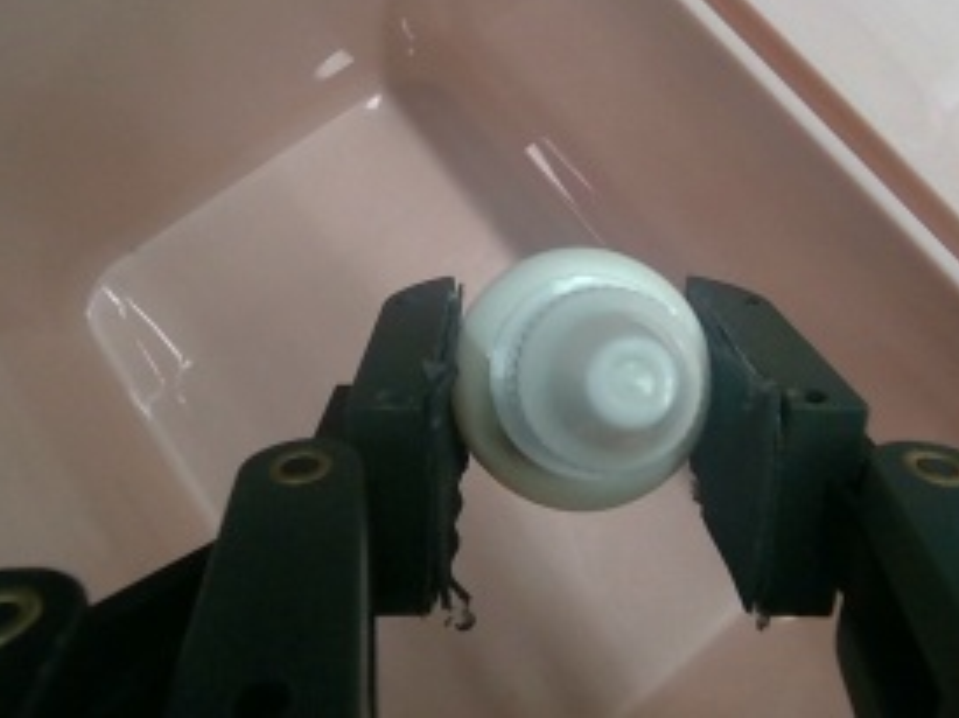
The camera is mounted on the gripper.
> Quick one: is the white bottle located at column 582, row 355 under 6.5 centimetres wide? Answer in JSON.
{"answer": true}
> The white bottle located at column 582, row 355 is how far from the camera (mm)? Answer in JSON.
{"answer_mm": 81}
